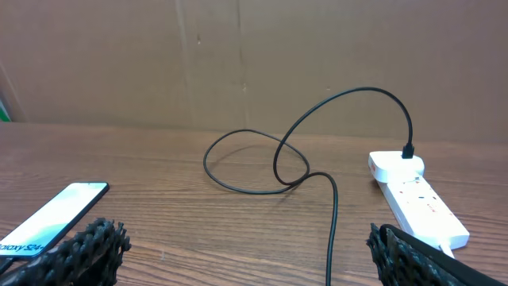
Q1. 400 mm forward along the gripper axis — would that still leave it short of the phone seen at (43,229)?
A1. no

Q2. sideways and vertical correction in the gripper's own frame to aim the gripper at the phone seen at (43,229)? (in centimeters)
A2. left by 29.0, down by 18.7

